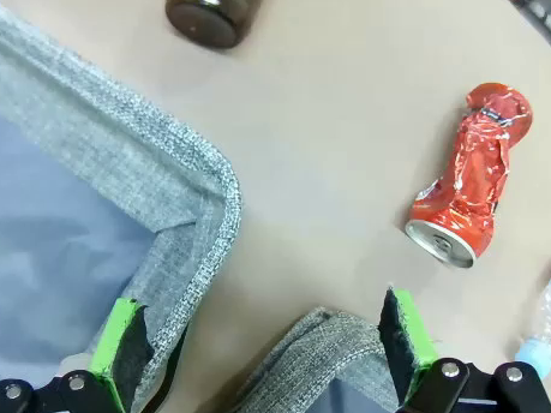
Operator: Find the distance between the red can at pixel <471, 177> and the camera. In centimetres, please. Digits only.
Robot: 25.7
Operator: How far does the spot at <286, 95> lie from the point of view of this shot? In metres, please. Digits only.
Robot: 0.277
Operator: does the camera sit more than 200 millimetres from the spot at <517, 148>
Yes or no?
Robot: yes
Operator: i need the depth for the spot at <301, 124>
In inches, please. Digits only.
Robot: 10.9
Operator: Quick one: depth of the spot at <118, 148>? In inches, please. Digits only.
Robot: 9.2
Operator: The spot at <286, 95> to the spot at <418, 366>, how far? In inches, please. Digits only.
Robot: 8.3
